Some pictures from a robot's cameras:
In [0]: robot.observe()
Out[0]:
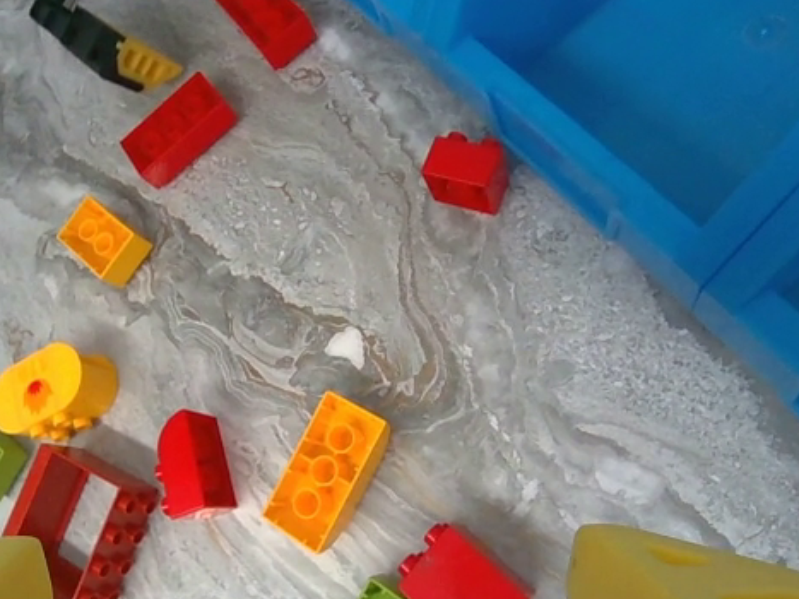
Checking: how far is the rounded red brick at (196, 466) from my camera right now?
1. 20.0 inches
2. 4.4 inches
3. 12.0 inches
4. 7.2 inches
3. 12.0 inches

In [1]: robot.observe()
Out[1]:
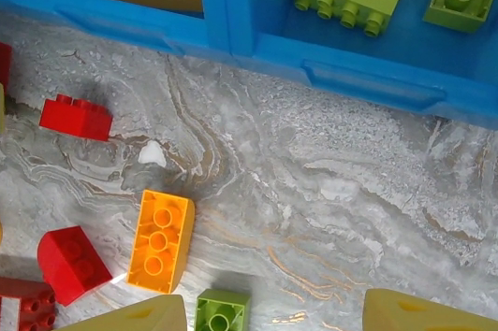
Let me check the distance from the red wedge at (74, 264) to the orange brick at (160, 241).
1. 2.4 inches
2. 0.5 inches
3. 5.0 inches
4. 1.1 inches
1. 2.4 inches

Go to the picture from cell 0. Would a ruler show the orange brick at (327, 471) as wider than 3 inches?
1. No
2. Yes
1. No

